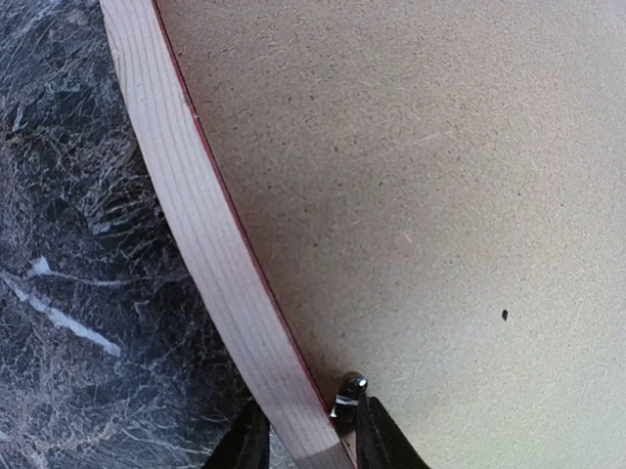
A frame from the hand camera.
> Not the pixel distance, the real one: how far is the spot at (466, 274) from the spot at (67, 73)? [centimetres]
15.0
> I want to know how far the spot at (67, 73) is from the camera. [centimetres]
8.8
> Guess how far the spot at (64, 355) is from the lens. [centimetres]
9.5
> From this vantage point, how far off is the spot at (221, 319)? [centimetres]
7.8
